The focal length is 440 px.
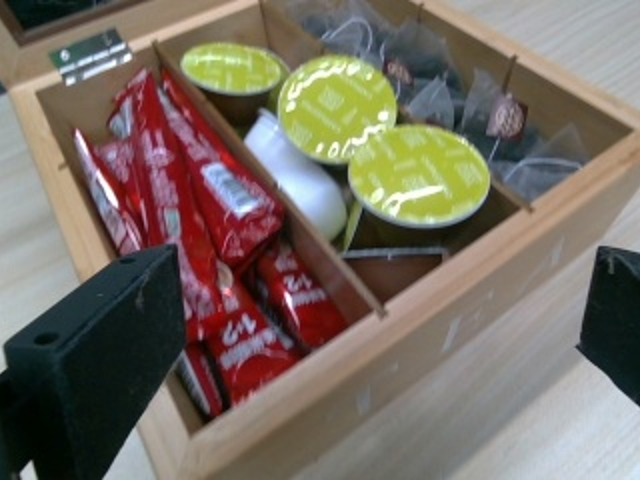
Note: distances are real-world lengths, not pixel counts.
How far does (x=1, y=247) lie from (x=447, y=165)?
0.872ft

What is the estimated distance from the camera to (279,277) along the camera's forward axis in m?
0.188

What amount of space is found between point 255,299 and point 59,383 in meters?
0.137

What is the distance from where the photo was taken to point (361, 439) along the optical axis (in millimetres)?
187

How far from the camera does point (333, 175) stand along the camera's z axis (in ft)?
0.673

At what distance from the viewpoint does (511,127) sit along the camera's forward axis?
21.3cm

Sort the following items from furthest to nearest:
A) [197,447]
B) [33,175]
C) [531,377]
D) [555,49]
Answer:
[555,49] → [33,175] → [531,377] → [197,447]

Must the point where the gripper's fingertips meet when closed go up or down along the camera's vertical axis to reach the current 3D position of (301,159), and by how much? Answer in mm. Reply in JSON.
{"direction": "up", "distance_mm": 47}

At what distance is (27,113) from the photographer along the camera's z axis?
8.98 inches

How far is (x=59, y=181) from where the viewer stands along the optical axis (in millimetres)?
196

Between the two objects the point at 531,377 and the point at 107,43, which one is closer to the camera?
the point at 531,377

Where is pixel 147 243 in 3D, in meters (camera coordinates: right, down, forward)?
(-0.068, 0.001, 0.176)

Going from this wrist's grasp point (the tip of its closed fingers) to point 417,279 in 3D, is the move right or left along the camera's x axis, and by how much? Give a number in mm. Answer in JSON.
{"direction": "right", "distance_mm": 23}

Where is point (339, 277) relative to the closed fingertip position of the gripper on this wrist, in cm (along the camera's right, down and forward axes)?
(-0.9, 0.6, 4.7)

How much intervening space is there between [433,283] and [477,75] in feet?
0.401

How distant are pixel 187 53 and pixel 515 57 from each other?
6.92 inches

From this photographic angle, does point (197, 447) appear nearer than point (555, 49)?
Yes

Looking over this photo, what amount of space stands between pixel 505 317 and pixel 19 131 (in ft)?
1.183

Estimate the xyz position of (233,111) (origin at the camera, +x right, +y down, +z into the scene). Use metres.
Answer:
(-0.047, -0.070, 0.238)

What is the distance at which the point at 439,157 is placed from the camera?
0.553 feet

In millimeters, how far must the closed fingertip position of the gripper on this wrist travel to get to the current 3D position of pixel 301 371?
44

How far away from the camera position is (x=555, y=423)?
18.1 centimetres

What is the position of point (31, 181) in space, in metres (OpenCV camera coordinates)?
(-0.195, -0.040, 0.303)

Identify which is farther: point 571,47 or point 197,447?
point 571,47

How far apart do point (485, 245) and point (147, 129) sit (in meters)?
0.152

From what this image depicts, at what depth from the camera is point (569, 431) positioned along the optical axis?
0.587 feet

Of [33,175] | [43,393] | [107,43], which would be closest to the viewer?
[43,393]
